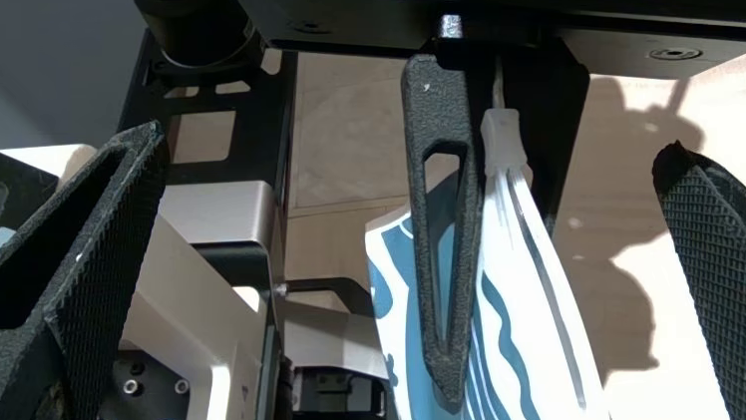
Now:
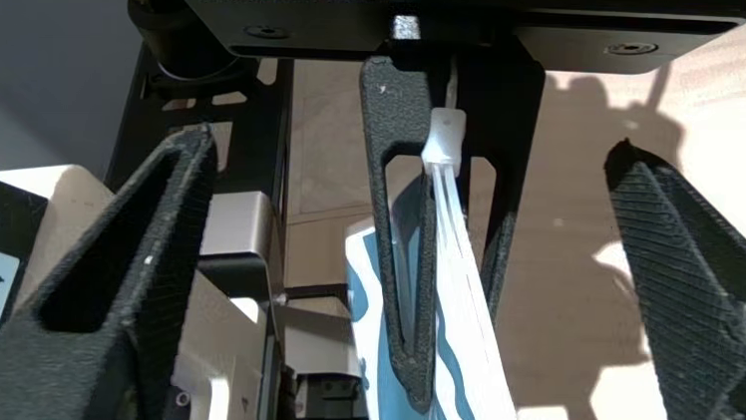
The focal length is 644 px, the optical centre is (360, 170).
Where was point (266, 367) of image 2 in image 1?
[266, 357]
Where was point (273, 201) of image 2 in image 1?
[276, 191]
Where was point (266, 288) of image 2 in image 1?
[268, 278]
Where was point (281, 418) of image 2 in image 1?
[279, 409]
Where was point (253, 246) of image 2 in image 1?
[255, 236]
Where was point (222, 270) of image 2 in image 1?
[227, 258]
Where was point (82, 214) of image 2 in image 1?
hidden
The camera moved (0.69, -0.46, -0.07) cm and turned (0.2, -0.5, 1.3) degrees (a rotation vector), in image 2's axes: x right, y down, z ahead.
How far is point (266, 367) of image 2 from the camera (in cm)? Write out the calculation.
In image 1: (266, 357)
Lens distortion: small
Without the rotation = (266, 357) rotated by (-0.2, 0.5, -1.3) degrees = (276, 361)
Parallax in x = 276 - 266 = 10 px
Pixels from centre = 276 - 360 = -84 px
Depth = (focal length * move right - pixels from centre * move ahead) / parallax = (644 * 0.69 - (-84) * (-0.07)) / 10 = (444.36 - 5.88) / 10 = 438.48 / 10 = 43.8 cm
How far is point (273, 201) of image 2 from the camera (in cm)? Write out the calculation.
In image 1: (276, 191)
Lens distortion: small
Without the rotation = (276, 191) rotated by (-0.2, 0.5, -1.3) degrees = (282, 195)
Parallax in x = 282 - 273 = 9 px, too small to triangulate
Depth by eye: about 50.1 cm
